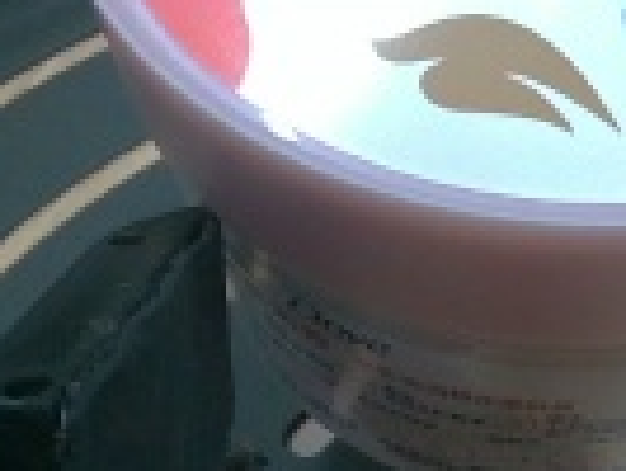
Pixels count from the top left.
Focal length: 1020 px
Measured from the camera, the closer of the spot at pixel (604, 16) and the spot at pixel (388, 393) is the spot at pixel (604, 16).
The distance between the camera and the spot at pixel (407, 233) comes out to 3in.
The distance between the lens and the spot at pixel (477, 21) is 3in.
